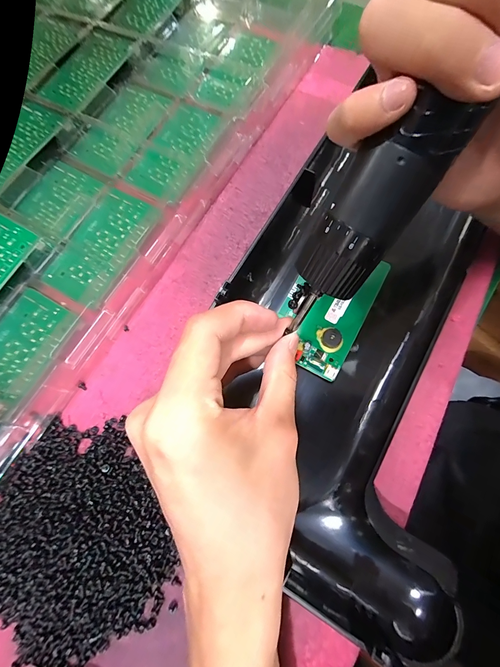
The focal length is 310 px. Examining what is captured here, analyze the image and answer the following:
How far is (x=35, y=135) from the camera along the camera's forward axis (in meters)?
0.29

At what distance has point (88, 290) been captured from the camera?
0.26m

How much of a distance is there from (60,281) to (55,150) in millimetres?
146

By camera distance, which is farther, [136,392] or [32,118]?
[32,118]

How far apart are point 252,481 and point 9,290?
26.4 cm

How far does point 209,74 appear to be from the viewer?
31.7cm

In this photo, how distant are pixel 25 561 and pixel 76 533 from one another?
3.3cm

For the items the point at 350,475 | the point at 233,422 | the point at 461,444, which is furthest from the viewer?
the point at 461,444

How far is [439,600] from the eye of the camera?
17.3 centimetres

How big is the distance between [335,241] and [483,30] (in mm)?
71

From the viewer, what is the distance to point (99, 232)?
0.27 m

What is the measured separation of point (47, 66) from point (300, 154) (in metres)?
0.28

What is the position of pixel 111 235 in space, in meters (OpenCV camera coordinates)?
(-0.122, -0.087, 0.270)

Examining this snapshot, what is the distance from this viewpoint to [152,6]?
34.2 cm

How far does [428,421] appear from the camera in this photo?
8.53 inches

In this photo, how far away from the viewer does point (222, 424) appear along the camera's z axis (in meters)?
0.12

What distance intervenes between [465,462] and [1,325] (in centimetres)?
47.8

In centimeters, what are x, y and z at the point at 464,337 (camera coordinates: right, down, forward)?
(16.3, 0.3, 23.4)

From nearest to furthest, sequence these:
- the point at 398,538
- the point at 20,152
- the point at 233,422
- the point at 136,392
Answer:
the point at 233,422, the point at 398,538, the point at 136,392, the point at 20,152

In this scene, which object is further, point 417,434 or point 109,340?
point 109,340

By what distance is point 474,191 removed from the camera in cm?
15.2

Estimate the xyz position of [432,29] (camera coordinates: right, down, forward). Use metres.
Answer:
(0.053, -0.088, 0.089)

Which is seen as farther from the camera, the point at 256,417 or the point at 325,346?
the point at 325,346
